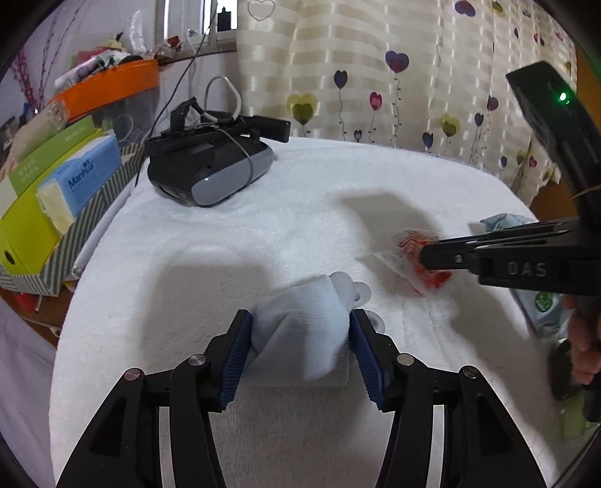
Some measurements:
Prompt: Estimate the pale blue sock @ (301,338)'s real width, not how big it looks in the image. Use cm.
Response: about 4.6 cm

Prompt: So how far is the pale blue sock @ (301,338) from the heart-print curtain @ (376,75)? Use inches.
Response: about 23.8 in

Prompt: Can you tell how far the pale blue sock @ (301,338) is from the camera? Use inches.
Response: about 3.8 in

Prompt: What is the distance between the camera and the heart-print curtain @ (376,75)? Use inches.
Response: about 16.4 in

